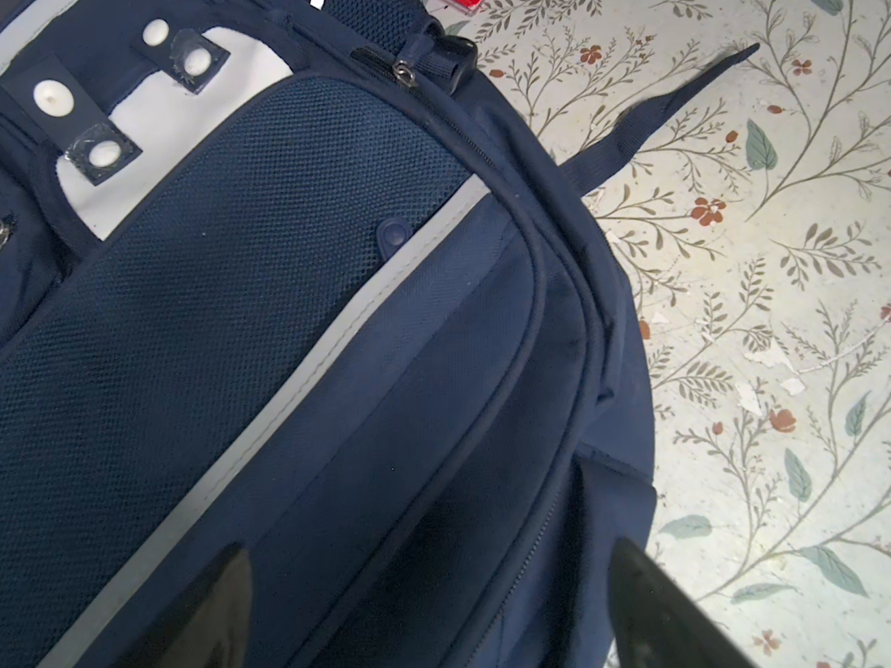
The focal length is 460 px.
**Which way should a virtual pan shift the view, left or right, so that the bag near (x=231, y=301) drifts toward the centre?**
Left

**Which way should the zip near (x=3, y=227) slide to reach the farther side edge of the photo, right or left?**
Right

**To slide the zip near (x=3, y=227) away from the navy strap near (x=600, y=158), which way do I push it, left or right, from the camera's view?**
Left

